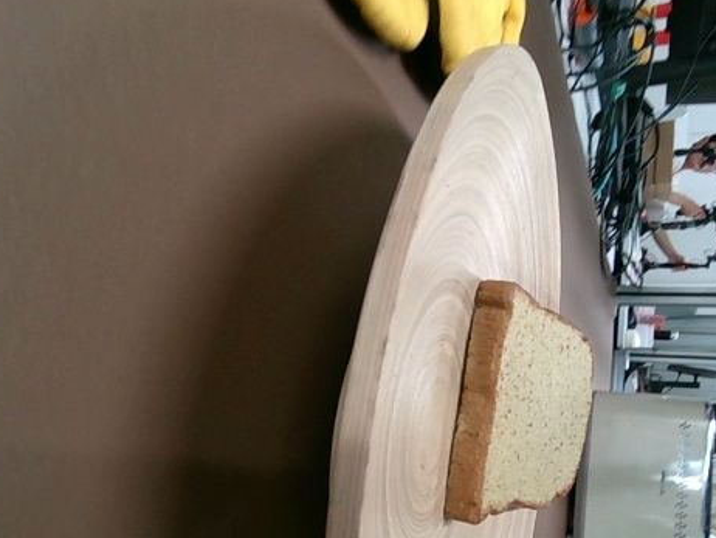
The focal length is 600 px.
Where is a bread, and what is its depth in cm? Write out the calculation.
Pixel: (524, 408)
Edge pixels: (508, 511), (540, 306)
Size in pixels = sqrt((540 - 508)**2 + (511 - 306)**2) = 207 px
Real size ~ 10.6 cm
Distance = focal length * real size / size in pixels = 600 * 10.6 / 207 = 30.7 cm
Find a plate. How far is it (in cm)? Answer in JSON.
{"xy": [453, 289], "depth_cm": 25.3}
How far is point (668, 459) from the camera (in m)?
0.80
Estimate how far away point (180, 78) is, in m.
0.15
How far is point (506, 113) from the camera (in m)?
0.24
